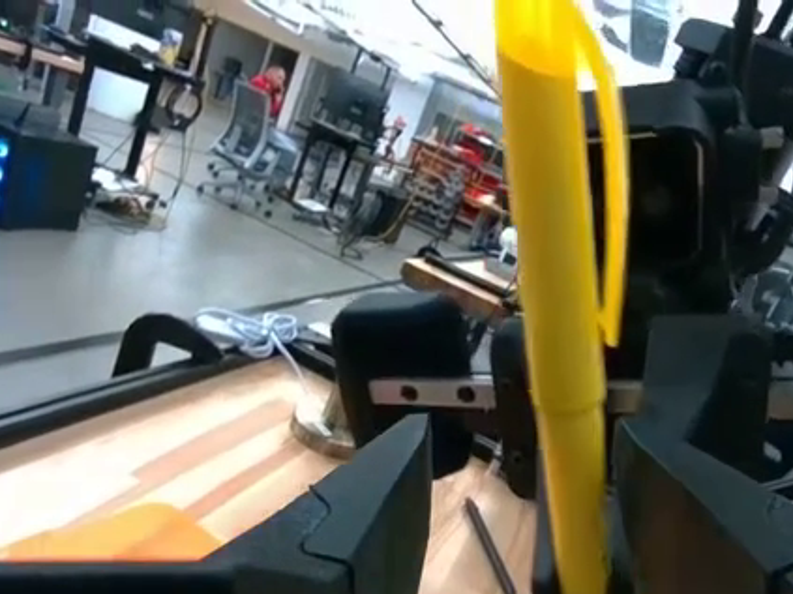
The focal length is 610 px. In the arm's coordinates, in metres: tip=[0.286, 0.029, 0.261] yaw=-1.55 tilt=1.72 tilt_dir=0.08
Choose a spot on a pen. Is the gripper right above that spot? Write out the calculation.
Pen: pixel (552, 338)
Where the gripper would land: below the image
Error right in the image ≈ -0.007 m
Error up in the image ≈ -0.009 m (measured in the arm's xy plane; from this camera angle, the point appears above the landing spot)
Image right, in the arm's axes = (cos(yaw), sin(yaw)) = (cos(-1.55), sin(-1.55)) = (0.021, -1.000)
Image up, in the arm's axes = (-sin(yaw), cos(yaw)) = (1.000, 0.021)
Move = error right · image right + error up · image up = -0.007 · (0.021, -1.000) + (-0.009) · (1.000, 0.021) = (-0.009, 0.007) m
Goal = tip + move = (0.286, 0.029) + (-0.009, 0.007) = (0.277, 0.036) m
Distance to move = √((-0.009)² + 0.007²) = 0.011 m
Lined up (within 0.02 m)? 0.011 < 0.02, so yes
